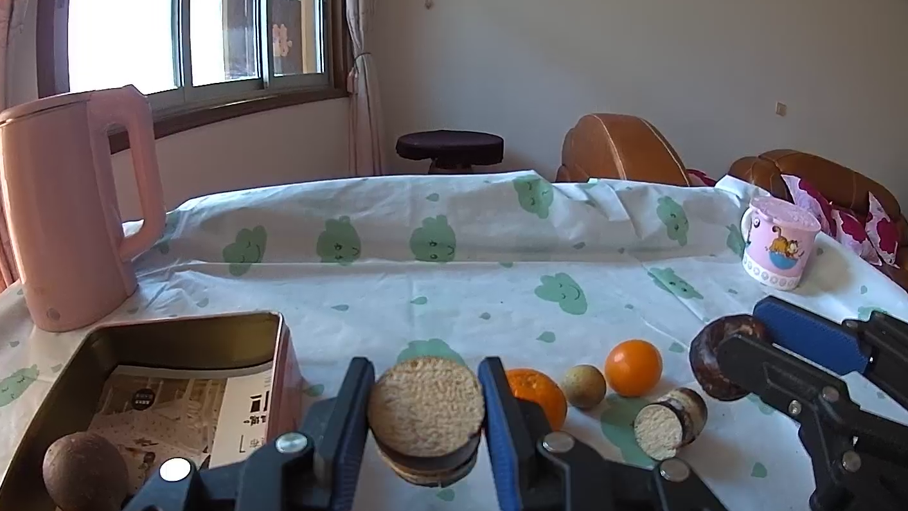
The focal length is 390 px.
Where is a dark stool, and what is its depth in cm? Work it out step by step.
Pixel: (449, 148)
Edges: (396, 152), (504, 152)
Size in pixels = 504 - 396 = 108 px
True size ~ 58.3 cm
Depth = focal length * true size / size in pixels = 390 * 58.3 / 108 = 210.5 cm
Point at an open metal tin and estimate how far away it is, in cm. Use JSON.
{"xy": [179, 340], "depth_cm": 21.9}
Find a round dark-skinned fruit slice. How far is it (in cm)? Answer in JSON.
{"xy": [425, 411], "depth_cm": 10.4}
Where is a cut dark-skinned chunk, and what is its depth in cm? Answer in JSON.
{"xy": [671, 421], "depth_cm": 16.2}
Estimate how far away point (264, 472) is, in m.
0.067
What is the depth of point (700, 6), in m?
1.649
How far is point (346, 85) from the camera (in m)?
2.160
